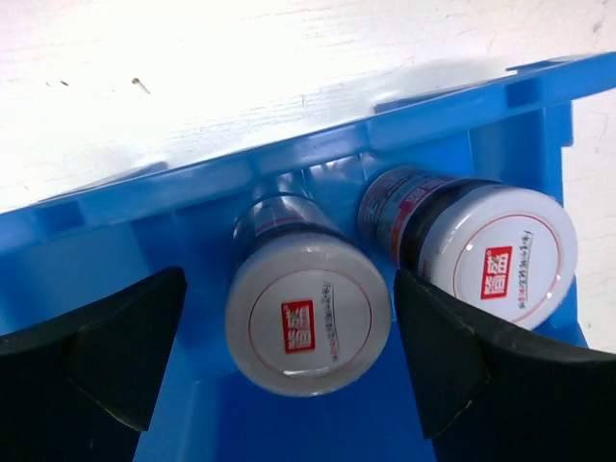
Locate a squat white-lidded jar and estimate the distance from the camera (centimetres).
(308, 312), 12 cm
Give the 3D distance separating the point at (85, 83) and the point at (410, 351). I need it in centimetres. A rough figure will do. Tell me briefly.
Estimated: 20 cm.
